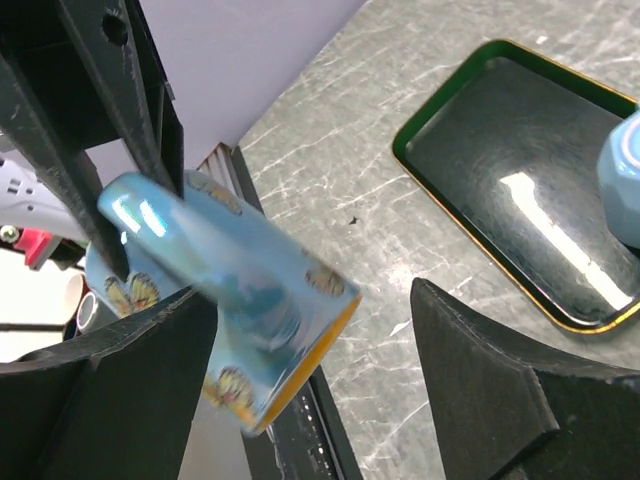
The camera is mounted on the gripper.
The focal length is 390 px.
- The gripper needs to line up with the glossy blue butterfly-patterned ceramic mug at (285, 304); what side-to-side move does that take? (Unit: millimeters) Roughly is fine.
- 10 mm to the left
